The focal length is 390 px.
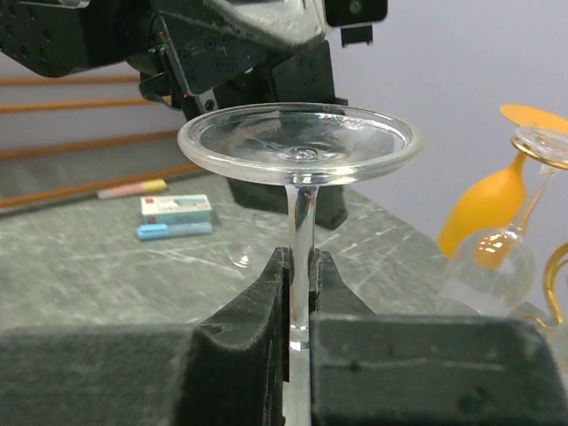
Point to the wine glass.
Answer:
(298, 146)

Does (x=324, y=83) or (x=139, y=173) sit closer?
(x=324, y=83)

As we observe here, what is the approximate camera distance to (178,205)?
69.0 centimetres

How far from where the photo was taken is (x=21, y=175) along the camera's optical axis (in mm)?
744

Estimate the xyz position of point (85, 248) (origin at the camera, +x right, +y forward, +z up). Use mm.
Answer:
(-301, 618, -53)

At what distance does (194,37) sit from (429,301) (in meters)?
0.570

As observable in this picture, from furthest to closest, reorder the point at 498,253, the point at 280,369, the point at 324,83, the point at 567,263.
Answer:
the point at 567,263, the point at 498,253, the point at 324,83, the point at 280,369

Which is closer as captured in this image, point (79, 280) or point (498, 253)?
point (498, 253)

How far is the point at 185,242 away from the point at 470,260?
0.471 metres

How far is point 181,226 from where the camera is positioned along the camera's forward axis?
67.2cm

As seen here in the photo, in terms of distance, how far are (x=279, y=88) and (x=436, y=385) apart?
0.696 ft

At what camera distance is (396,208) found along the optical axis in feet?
2.741

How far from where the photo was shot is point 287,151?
0.116m

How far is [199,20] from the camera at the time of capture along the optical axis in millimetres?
164

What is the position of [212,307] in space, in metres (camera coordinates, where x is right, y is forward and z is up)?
(-0.098, 0.550, -0.132)

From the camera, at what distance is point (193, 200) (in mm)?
710

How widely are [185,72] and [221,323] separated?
137 millimetres

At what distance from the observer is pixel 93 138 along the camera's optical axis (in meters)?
0.866
